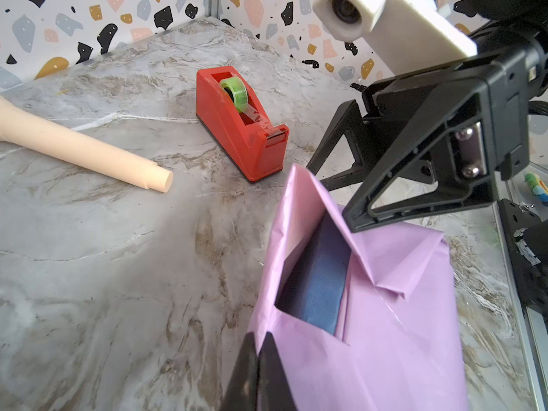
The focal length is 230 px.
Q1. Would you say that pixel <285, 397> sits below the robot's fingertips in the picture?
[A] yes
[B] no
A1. [A]

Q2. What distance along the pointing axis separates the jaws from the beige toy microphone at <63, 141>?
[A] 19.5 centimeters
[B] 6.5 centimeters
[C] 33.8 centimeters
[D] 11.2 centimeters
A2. [A]

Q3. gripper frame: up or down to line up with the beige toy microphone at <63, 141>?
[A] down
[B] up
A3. [B]

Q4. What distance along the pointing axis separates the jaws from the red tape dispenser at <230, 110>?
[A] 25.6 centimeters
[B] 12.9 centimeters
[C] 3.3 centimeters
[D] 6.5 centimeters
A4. [A]

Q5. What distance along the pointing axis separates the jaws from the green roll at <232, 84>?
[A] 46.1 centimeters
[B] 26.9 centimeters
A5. [B]

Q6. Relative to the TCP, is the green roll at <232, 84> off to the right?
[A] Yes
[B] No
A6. [B]

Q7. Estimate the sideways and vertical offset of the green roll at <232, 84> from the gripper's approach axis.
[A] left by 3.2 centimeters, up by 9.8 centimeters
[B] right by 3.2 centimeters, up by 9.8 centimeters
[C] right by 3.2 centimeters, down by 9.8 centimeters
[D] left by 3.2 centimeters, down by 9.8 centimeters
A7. [A]

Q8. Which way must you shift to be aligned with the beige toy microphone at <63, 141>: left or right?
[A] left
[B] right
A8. [A]

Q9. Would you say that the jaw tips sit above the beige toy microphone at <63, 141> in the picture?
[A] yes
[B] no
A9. [B]

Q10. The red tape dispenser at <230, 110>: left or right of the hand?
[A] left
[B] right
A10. [A]

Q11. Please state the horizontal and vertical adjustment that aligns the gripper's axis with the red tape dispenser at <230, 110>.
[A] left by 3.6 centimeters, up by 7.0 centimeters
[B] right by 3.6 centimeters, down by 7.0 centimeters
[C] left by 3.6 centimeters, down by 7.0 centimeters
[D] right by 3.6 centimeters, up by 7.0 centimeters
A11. [A]

